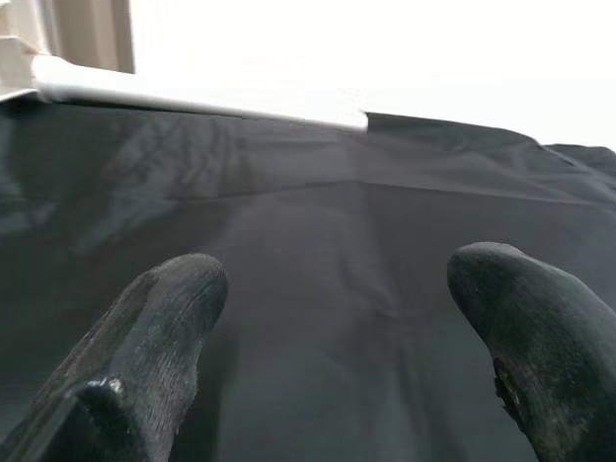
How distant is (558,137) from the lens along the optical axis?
0.592 meters

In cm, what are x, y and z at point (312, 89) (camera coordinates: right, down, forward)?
(0.6, -18.9, 53.2)

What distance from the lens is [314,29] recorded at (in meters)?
0.503

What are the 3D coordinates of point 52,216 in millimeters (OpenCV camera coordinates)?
(-143, -8, 222)

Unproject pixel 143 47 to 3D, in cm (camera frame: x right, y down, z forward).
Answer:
(-20.9, -23.3, 50.3)

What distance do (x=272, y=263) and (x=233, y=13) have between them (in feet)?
1.345

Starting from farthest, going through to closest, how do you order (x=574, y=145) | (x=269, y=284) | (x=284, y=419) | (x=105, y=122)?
(x=574, y=145)
(x=105, y=122)
(x=269, y=284)
(x=284, y=419)

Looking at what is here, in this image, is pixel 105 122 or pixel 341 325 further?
pixel 105 122

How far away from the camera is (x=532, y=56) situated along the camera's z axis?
54.5cm

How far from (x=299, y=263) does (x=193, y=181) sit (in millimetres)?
128

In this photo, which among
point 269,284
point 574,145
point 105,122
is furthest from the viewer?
point 574,145

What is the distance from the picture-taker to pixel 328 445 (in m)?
0.120

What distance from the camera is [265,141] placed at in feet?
1.292

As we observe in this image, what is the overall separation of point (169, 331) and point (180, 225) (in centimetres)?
16.9

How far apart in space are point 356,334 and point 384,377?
0.077 feet

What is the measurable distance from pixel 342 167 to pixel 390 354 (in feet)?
0.750

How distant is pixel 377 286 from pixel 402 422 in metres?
0.075

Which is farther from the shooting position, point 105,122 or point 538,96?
point 538,96

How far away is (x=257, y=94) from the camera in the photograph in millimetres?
529

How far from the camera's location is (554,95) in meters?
0.567

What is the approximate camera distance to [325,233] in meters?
0.241

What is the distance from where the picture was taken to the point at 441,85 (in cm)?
54.9

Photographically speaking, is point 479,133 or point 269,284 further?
point 479,133
